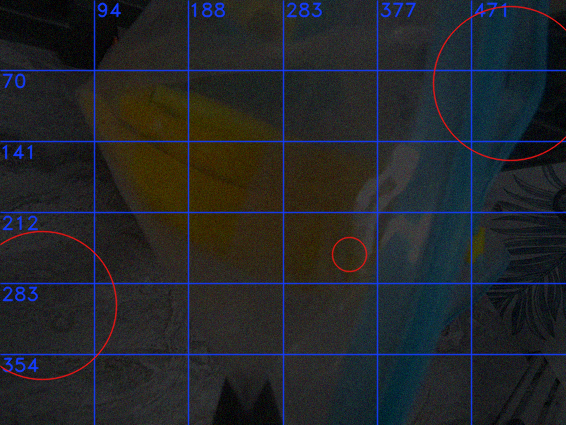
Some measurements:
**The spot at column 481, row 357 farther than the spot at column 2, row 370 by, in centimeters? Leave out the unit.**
33.2

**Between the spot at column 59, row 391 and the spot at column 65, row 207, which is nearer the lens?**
spot at column 59, row 391

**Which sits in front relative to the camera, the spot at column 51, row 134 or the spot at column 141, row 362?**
spot at column 141, row 362

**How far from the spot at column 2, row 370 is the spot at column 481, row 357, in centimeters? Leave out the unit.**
56.6

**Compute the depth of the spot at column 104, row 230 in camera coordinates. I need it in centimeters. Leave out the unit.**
25.5

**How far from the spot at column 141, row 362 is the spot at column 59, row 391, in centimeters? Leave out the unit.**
5.1

